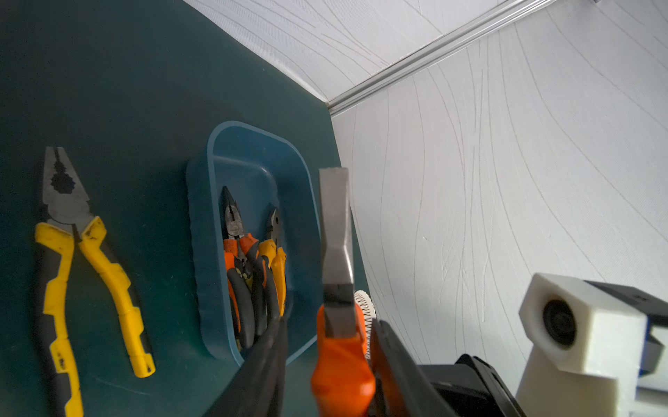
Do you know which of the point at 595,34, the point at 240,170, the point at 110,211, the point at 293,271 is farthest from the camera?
the point at 595,34

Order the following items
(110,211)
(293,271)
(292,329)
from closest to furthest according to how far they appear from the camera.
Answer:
(110,211), (292,329), (293,271)

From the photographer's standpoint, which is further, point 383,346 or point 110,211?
point 110,211

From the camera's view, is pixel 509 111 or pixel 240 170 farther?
pixel 509 111

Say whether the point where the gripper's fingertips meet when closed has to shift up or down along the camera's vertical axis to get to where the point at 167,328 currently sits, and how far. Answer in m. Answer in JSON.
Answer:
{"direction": "down", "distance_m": 0.057}

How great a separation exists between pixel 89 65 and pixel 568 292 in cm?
37.0

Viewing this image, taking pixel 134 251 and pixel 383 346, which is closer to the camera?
pixel 383 346

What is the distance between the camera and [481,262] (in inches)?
19.83

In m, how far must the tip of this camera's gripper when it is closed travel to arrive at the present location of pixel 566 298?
0.102

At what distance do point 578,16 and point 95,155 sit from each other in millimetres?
763

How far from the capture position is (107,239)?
191mm

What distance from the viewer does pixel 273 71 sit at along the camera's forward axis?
1.509ft

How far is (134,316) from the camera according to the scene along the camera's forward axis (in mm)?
181

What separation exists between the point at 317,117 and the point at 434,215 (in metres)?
0.357

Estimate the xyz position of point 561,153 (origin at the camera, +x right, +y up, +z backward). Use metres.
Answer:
(0.440, 0.086, -0.443)

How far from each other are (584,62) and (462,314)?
516 mm

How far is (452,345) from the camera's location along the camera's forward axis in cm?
53.2

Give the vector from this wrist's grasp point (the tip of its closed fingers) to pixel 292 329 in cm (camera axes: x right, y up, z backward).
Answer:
(-4.7, -10.1, -20.0)

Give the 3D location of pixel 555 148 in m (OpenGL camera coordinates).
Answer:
(0.433, 0.095, -0.448)

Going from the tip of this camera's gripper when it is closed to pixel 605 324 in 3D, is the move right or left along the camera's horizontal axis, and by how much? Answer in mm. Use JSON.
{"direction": "right", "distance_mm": 105}

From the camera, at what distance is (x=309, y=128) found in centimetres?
52.9

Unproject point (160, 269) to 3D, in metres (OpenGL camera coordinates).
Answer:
(-0.158, -0.060, -0.218)

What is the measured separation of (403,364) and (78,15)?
0.355 meters

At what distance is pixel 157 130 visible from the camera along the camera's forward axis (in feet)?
0.810

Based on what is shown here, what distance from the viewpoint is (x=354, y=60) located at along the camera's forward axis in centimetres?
53.6

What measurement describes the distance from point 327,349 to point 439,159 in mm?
554

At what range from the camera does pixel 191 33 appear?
316 mm
